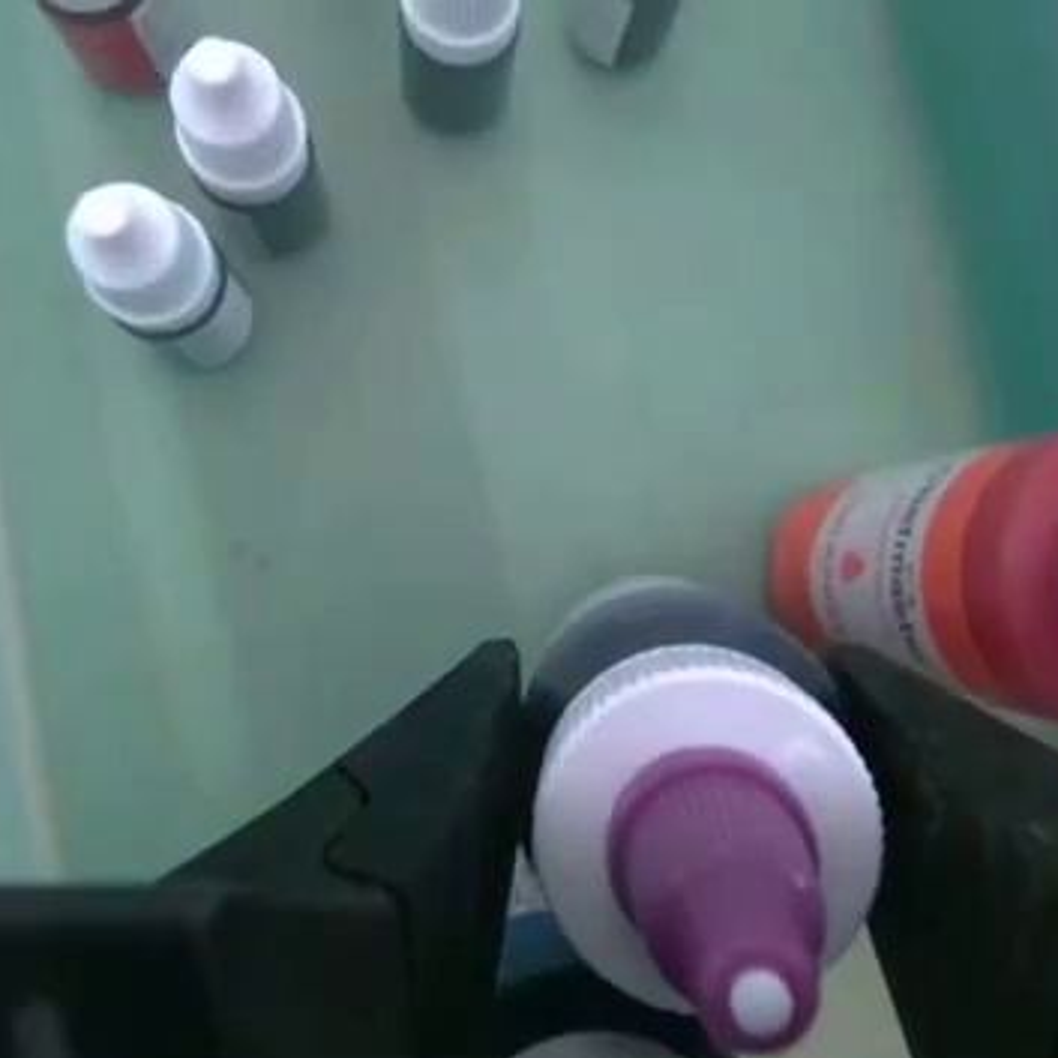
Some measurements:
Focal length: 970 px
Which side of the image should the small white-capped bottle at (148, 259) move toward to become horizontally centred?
right

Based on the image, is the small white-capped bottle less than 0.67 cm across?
no

